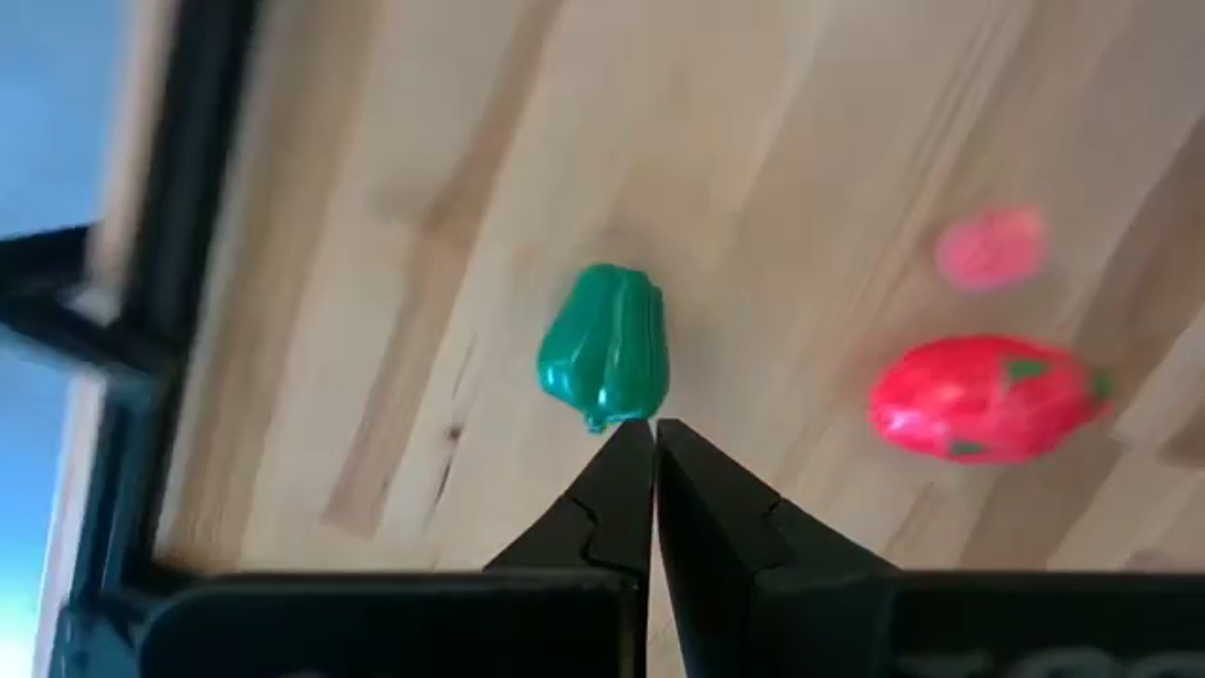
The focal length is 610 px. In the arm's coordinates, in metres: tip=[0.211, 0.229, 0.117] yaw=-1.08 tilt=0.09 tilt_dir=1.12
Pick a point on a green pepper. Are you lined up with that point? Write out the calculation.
Green pepper: pixel (603, 368)
Where the gripper would land: (653, 314)
Gap right in the picture ~ -0.017 m
Gap up in the picture ~ -0.015 m
Picture right, in the arm's axes = (cos(yaw), sin(yaw)) = (cos(-1.08), sin(-1.08)) = (0.471, -0.882)
Picture up, in the arm's axes = (-sin(yaw), cos(yaw)) = (0.882, 0.471)
Move = gap right * picture right + gap up * picture up = -0.017 * (0.471, -0.882) + (-0.015) * (0.882, 0.471) = (-0.021, 0.008) m
New position = tip + move = (0.211, 0.229) + (-0.021, 0.008) = (0.190, 0.237) m
Distance to move = sqrt((-0.021)**2 + 0.008**2) = 0.022 m
Lined up (within 0.02 m)? 0.022 >= 0.02, so no
